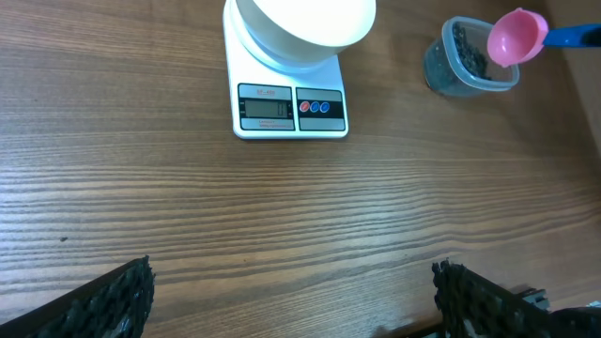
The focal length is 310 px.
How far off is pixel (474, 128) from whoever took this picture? Roughly 21 in.
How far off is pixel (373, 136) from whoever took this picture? Roughly 17 in.
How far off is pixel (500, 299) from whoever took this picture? Roughly 3 in.
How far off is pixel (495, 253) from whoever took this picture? Roughly 19 in.
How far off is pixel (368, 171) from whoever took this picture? Roughly 17 in.
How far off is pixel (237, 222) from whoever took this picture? Roughly 13 in.
